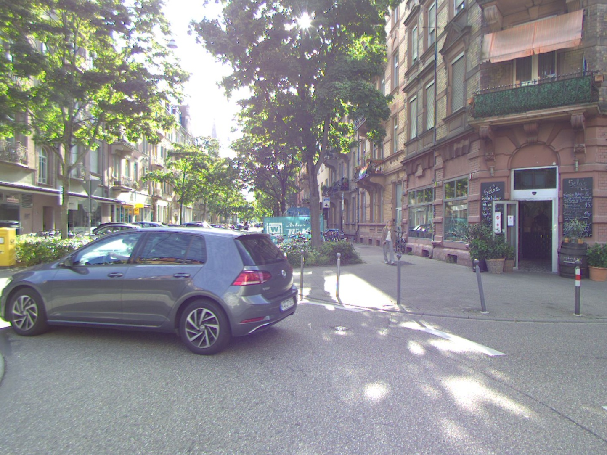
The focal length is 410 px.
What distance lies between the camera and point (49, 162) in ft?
83.5

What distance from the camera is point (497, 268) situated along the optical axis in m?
12.2

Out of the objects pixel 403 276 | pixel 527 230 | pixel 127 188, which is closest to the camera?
pixel 403 276

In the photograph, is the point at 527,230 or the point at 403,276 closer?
the point at 403,276

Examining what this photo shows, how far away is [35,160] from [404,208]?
2077 cm

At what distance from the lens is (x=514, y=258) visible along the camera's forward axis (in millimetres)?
14012

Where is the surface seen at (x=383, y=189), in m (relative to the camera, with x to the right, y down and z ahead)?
(4.77, -2.15, 24.38)

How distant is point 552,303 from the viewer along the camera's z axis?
7.71 meters

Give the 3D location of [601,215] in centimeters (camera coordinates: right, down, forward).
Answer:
(842, -32, 1148)

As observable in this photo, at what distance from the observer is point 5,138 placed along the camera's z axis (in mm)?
20518

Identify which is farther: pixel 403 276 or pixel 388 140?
pixel 388 140

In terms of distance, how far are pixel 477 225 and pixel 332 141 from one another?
22.9ft

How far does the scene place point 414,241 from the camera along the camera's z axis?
62.4 feet

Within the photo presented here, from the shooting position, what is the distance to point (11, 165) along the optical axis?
21.7 metres

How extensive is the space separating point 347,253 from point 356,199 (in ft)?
49.5

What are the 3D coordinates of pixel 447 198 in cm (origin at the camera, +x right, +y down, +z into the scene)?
(570, -110, 1618)

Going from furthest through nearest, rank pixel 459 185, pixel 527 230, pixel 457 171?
pixel 459 185 → pixel 527 230 → pixel 457 171

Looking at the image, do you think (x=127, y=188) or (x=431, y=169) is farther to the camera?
(x=127, y=188)

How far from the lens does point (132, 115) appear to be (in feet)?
58.3

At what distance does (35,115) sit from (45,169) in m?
11.3

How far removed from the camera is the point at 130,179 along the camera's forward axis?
134ft

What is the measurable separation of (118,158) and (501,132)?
3319 cm

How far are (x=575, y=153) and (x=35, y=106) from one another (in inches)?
742
